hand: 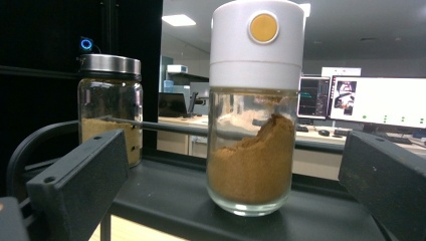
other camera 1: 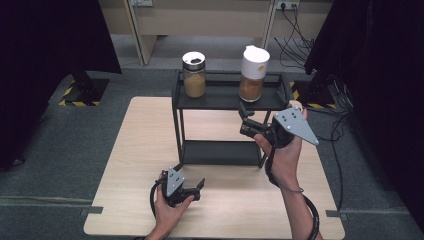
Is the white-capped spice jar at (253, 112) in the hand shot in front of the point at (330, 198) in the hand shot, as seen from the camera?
yes

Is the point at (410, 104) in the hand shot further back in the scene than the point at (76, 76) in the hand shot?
yes

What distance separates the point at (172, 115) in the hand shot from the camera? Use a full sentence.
Looking through the camera, the point at (172, 115) in the hand shot is about 2.09 metres away.

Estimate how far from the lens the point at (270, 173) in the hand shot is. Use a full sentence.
From the lens, the point at (270, 173) in the hand shot is about 0.12 metres away.

